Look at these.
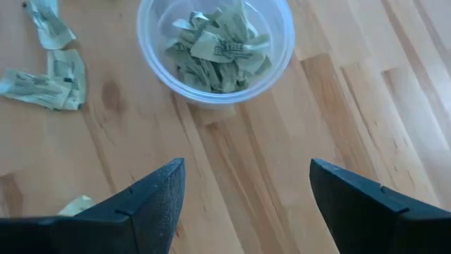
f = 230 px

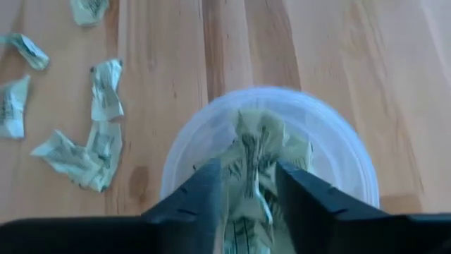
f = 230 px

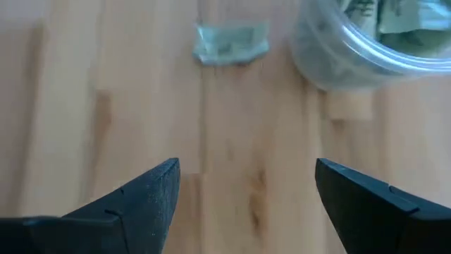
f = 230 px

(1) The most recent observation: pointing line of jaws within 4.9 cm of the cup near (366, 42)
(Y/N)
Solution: N
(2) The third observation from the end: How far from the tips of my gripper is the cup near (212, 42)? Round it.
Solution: ~11 cm
